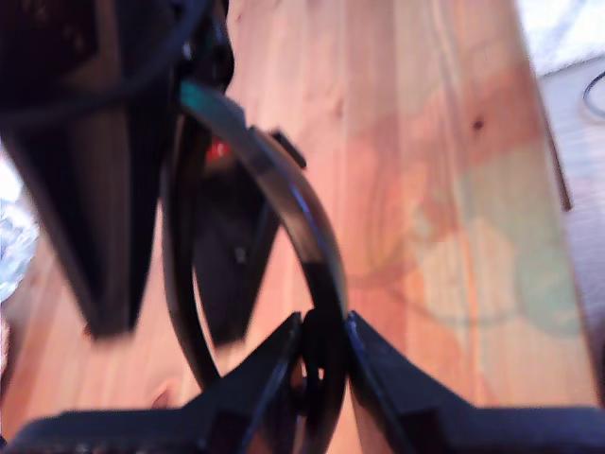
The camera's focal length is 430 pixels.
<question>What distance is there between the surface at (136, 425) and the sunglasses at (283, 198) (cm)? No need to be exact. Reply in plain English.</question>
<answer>About 5 centimeters, straight-line.</answer>
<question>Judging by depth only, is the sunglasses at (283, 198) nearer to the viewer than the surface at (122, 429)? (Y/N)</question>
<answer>N</answer>
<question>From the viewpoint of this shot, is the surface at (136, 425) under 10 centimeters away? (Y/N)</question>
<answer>Y</answer>
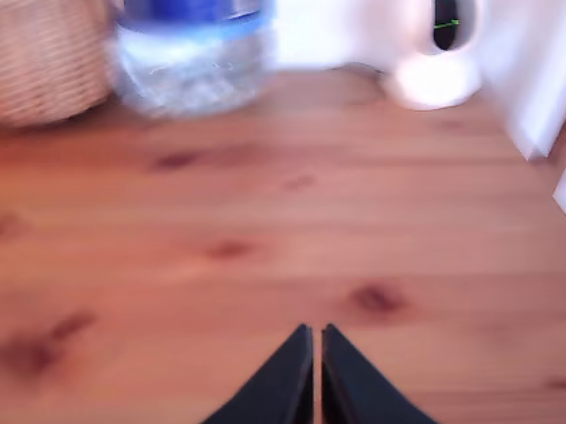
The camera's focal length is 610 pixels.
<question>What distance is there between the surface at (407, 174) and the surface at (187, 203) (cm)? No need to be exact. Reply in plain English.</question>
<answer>About 18 centimeters, straight-line.</answer>
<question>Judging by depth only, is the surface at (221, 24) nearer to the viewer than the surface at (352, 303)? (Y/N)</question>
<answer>N</answer>
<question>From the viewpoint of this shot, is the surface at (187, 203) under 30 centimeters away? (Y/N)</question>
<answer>N</answer>
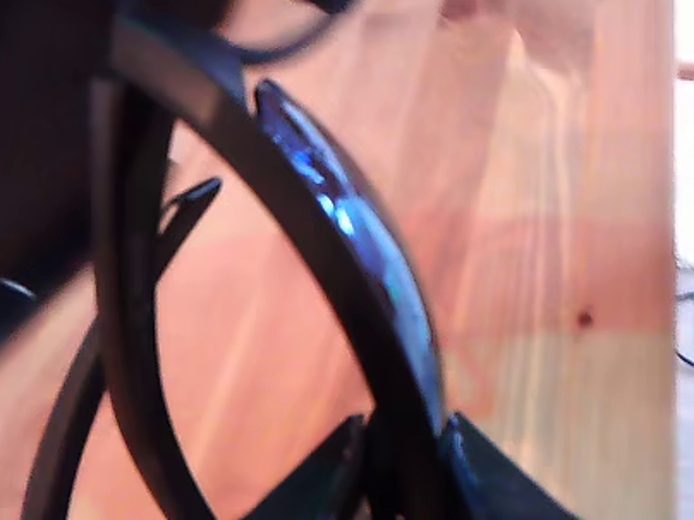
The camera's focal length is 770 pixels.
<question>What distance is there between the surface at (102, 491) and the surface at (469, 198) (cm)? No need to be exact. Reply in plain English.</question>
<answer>About 20 centimeters, straight-line.</answer>
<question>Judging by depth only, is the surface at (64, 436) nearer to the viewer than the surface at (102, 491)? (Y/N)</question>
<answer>Y</answer>
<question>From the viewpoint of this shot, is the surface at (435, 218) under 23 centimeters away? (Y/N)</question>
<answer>N</answer>
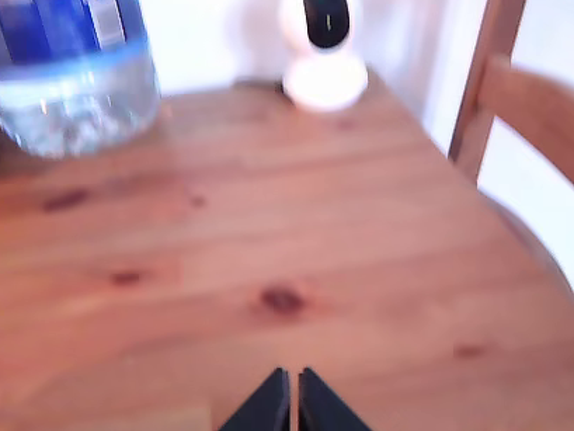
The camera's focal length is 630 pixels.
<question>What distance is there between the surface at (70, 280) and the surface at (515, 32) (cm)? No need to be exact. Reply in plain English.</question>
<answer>About 44 centimeters, straight-line.</answer>
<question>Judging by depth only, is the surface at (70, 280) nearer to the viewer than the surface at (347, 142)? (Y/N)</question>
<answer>Y</answer>
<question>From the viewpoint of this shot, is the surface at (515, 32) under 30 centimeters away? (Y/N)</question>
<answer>N</answer>
